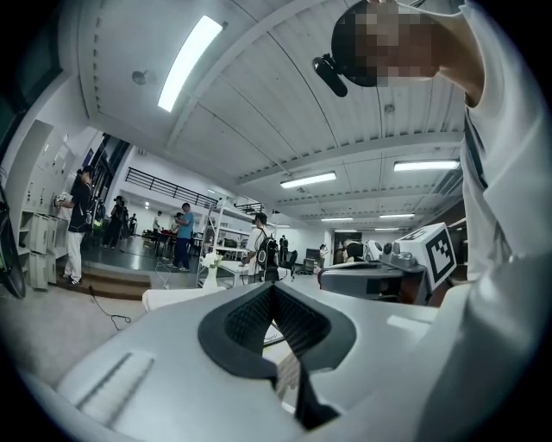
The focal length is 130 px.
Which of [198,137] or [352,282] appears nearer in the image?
[352,282]

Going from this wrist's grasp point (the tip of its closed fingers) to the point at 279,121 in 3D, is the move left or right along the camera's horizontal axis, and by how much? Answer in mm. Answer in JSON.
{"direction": "right", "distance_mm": 79}

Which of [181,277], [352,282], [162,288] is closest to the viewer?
[352,282]

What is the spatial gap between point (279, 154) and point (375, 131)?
1707mm

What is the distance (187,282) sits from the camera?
7.904 feet

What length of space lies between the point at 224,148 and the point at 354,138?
2362 mm

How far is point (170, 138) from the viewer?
68.93 inches

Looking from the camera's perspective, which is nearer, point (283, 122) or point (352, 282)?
point (352, 282)

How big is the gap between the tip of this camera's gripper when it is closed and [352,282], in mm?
93

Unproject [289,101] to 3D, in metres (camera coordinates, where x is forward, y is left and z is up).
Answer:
(1.314, -0.196, 1.497)

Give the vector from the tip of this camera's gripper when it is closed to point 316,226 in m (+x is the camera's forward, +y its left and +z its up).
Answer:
(4.957, -1.681, -0.245)

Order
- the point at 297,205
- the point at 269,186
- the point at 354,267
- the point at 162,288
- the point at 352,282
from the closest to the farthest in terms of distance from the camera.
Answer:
the point at 352,282, the point at 354,267, the point at 162,288, the point at 269,186, the point at 297,205

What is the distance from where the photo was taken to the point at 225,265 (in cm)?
211.9

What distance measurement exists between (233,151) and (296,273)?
494.5cm

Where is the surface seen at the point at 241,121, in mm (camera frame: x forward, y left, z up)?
(1682, 501, 1496)

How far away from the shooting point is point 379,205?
3872 mm

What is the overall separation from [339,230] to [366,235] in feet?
3.832

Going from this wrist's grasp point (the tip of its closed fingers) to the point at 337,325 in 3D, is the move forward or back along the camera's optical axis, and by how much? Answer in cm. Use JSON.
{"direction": "back", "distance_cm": 6.2}

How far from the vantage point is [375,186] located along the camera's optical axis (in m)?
2.910

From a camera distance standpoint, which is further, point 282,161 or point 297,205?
point 297,205

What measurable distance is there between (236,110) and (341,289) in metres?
2.189

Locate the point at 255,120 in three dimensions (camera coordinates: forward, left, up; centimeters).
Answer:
(165.9, 27.1, 147.3)

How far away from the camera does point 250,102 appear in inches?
53.29

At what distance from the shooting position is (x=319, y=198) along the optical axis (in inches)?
160.00

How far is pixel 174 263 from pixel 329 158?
419.3 centimetres

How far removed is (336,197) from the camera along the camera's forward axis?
3.777 metres

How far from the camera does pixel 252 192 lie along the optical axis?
4103mm
